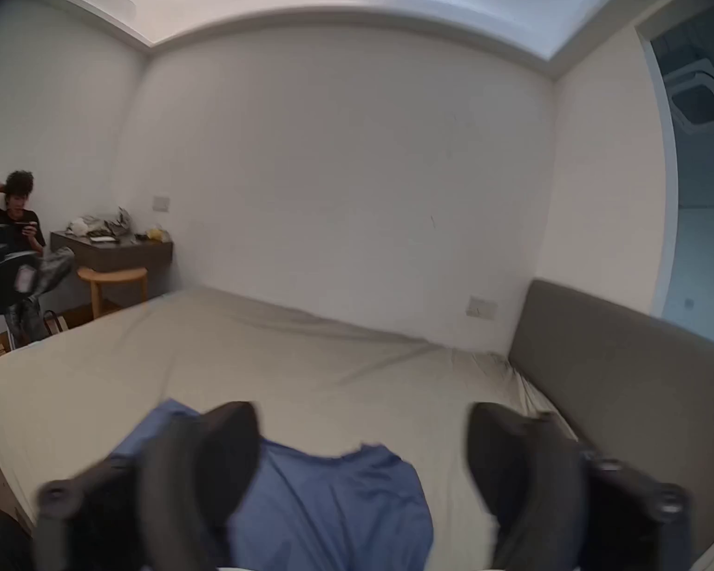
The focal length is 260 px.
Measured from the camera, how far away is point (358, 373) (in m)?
0.96

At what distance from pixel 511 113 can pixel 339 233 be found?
1.26m

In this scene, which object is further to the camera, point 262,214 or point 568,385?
point 262,214

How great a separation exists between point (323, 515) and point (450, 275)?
1.26 m

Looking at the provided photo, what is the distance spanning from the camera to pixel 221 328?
1.06 m

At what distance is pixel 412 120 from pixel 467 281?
3.093 ft

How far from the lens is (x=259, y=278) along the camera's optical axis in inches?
58.88

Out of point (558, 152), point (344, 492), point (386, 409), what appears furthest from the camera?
point (558, 152)

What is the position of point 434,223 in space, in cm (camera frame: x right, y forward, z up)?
(40.8, 133.7, 33.1)

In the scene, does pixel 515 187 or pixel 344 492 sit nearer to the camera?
pixel 344 492

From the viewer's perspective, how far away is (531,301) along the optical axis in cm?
124.7

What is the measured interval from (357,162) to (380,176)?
146 mm

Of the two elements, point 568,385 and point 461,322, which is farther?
point 461,322

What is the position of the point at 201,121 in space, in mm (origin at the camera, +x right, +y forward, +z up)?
(-1045, 1351, 1099)

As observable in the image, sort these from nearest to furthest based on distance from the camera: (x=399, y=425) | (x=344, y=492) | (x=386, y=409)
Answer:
1. (x=344, y=492)
2. (x=399, y=425)
3. (x=386, y=409)

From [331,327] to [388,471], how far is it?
0.92 meters

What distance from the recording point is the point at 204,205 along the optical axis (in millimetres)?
1453

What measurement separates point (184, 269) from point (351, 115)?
4.712ft

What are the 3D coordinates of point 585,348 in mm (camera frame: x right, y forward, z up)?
(885, 750, -243)

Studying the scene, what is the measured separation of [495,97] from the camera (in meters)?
1.16

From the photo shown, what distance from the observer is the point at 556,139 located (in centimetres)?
114.8

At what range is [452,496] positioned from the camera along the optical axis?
17.73 inches

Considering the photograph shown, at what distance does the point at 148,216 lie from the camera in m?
1.51
